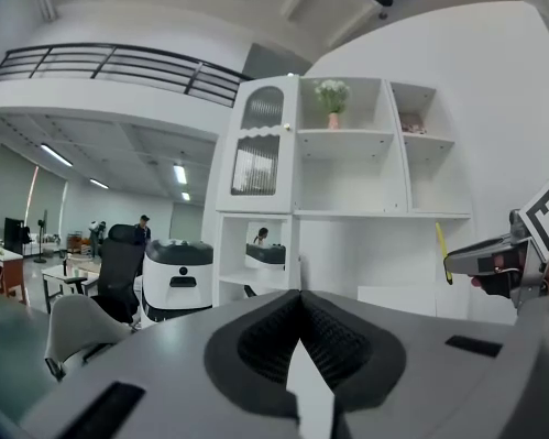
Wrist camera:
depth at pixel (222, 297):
0.63 metres.
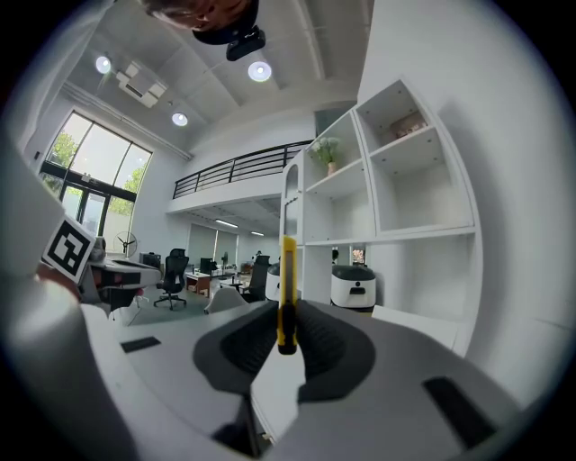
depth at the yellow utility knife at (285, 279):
0.11 metres.
